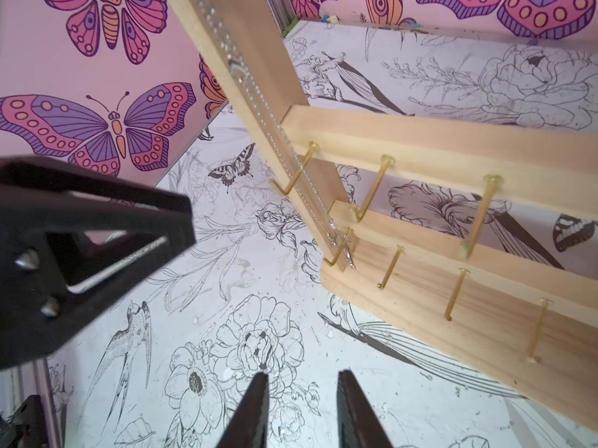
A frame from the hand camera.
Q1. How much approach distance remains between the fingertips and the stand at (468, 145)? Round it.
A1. 0.04 meters.

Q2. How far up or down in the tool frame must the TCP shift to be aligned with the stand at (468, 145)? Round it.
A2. 0.07 meters up.

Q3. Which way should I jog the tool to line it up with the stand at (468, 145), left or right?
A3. Right.

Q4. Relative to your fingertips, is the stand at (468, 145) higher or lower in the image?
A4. Higher.

